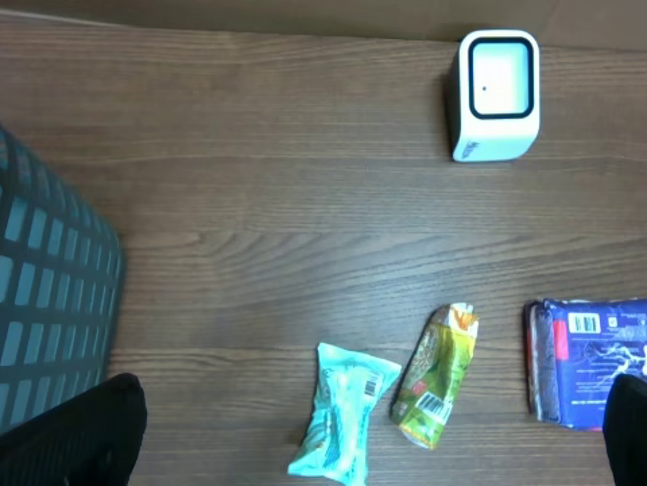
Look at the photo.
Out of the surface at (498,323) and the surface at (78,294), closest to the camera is the surface at (78,294).
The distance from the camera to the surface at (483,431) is 0.44 metres.
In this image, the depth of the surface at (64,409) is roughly 0.08 metres.
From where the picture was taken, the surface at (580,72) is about 0.54 metres away.
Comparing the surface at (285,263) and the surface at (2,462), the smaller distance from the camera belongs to the surface at (2,462).
